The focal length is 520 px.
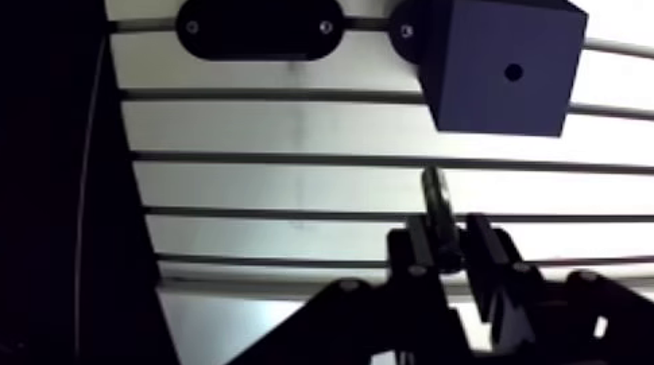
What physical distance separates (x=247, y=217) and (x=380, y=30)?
0.579 ft

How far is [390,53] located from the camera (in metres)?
0.32

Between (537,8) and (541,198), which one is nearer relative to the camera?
(537,8)

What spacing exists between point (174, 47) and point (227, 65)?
1.47 inches

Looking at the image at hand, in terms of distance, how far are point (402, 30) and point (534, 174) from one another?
0.15m

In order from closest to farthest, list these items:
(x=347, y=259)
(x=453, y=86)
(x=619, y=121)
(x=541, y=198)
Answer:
(x=453, y=86) → (x=619, y=121) → (x=541, y=198) → (x=347, y=259)

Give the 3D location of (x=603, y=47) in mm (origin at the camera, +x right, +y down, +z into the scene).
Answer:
(192, -95, 316)

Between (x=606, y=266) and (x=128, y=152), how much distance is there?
16.61 inches

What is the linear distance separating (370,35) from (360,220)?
146mm

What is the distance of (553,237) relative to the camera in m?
0.40

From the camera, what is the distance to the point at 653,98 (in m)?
0.33

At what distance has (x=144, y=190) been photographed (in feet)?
1.26

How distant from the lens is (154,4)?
0.998 ft

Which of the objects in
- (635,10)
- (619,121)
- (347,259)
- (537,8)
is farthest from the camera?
(347,259)

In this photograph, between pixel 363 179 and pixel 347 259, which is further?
pixel 347 259

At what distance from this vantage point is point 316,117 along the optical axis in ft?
1.14

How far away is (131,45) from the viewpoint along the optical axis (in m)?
0.32

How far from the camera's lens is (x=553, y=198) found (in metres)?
0.38

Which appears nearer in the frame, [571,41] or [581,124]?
[571,41]

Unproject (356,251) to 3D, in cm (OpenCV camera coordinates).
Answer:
(2.4, 5.5, 41.3)

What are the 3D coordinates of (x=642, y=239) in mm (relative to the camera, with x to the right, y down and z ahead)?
(285, 52, 404)

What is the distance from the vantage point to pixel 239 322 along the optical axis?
452 millimetres

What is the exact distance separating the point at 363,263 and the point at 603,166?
0.21 m
